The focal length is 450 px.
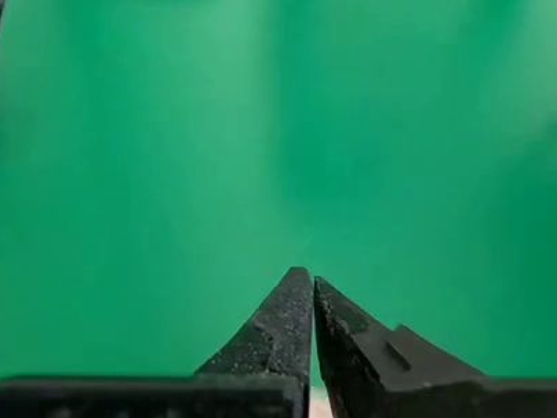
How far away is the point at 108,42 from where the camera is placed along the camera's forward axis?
37.4cm

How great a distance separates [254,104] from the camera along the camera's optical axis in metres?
0.36

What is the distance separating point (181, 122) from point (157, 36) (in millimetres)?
95

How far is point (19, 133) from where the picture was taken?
1.065 feet

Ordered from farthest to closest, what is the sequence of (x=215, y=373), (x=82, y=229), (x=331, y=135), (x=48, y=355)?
(x=331, y=135) > (x=82, y=229) > (x=48, y=355) > (x=215, y=373)

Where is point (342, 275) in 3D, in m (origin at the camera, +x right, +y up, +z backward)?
(0.042, -0.044, -0.301)

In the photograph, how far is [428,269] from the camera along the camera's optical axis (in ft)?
1.01

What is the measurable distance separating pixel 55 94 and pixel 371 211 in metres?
0.26

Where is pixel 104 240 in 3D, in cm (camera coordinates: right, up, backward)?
(-11.6, -2.1, -29.5)

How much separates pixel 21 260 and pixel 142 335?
9.5 cm

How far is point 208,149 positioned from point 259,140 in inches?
1.56

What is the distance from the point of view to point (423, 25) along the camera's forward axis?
1.374 ft

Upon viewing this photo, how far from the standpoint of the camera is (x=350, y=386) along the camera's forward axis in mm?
74

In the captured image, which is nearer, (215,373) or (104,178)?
(215,373)

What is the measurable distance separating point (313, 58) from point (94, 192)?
0.699 ft

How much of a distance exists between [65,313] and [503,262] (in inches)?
11.53

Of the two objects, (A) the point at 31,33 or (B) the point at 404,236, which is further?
(A) the point at 31,33

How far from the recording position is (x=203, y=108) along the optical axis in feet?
1.15

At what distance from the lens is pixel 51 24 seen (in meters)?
0.38

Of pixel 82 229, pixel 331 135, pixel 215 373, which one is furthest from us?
pixel 331 135

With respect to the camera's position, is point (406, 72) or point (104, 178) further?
point (406, 72)

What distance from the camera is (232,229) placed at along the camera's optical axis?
0.31m

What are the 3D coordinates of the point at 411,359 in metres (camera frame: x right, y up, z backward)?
(0.019, -0.021, -0.065)
